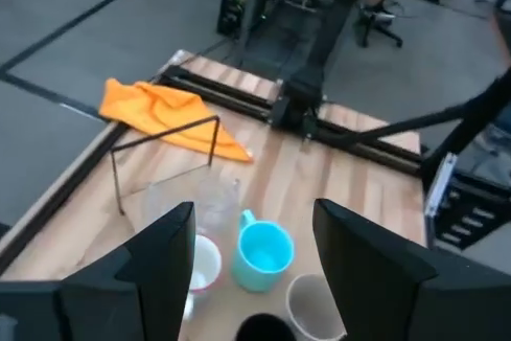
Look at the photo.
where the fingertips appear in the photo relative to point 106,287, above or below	above
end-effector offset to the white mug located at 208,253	30 mm left, 240 mm down, 311 mm forward
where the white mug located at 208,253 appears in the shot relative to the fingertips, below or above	below
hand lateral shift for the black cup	41 mm right
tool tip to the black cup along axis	219 mm
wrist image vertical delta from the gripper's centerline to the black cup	280 mm down
